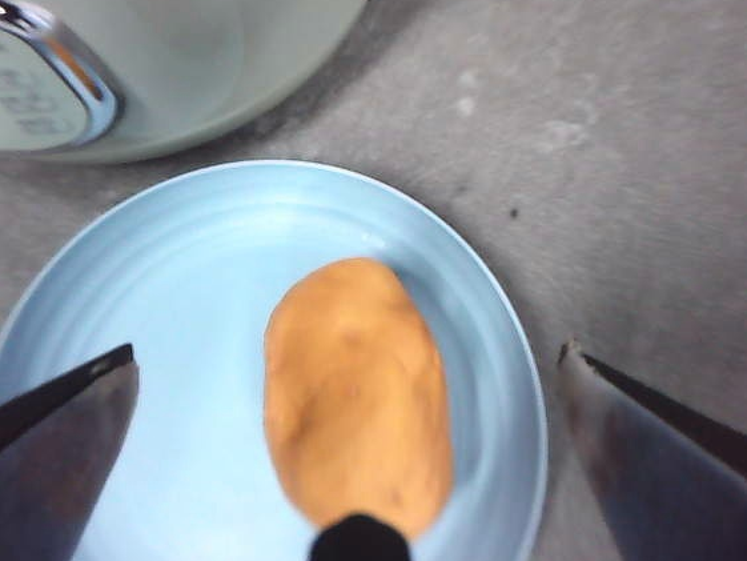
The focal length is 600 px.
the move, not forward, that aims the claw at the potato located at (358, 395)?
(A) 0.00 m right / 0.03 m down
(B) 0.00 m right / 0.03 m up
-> (A) 0.00 m right / 0.03 m down
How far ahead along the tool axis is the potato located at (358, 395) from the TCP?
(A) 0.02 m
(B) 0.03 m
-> (B) 0.03 m
